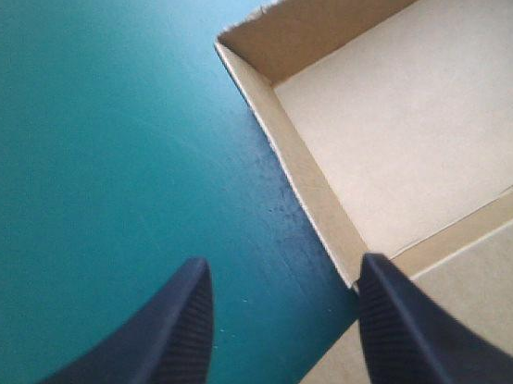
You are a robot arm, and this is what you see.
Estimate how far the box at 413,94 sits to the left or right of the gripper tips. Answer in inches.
right: 4.4 inches

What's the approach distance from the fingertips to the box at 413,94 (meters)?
about 0.277 meters

